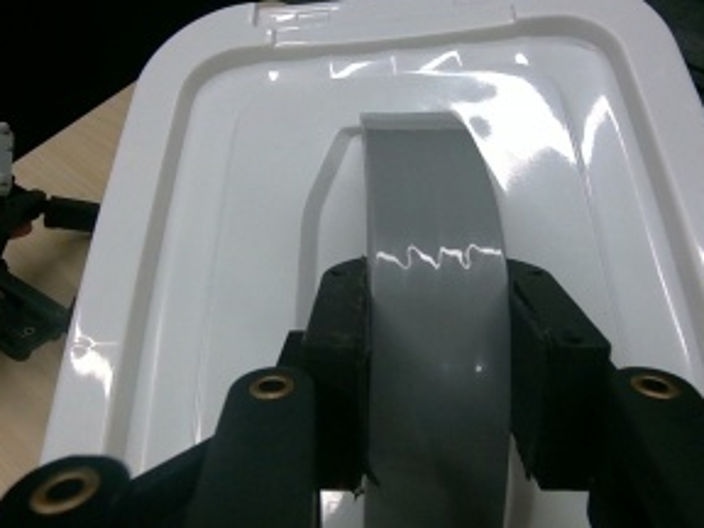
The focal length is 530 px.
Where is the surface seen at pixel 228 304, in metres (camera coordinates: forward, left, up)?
(0.139, 0.032, -0.010)

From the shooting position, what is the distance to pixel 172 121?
0.564 feet

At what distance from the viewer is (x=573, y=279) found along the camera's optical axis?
123mm

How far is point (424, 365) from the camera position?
0.263ft

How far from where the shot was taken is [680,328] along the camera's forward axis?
0.108 meters

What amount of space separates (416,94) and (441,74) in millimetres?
11

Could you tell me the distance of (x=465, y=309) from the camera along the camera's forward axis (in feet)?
0.269

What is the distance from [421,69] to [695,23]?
1754 mm

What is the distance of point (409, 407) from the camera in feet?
0.262

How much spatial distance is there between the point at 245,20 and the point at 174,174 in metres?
0.062

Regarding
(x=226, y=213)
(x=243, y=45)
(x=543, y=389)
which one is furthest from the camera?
(x=243, y=45)

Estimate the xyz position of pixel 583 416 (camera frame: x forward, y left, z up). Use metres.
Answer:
(0.071, -0.032, -0.021)

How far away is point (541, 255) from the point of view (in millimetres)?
130

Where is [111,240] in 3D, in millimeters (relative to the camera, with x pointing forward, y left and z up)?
(149, 66, 6)

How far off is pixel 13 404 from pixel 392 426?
1.114 ft

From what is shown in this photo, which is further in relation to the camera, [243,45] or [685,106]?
[243,45]

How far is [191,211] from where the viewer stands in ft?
0.531

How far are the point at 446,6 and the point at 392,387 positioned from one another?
0.145m

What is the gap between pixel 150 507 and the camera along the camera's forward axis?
63 millimetres

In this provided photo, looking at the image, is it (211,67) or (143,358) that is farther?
(211,67)

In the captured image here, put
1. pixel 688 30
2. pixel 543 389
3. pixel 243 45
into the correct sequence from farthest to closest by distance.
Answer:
pixel 688 30
pixel 243 45
pixel 543 389

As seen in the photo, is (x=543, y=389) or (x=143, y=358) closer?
(x=543, y=389)

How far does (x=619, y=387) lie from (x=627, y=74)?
12.2 centimetres
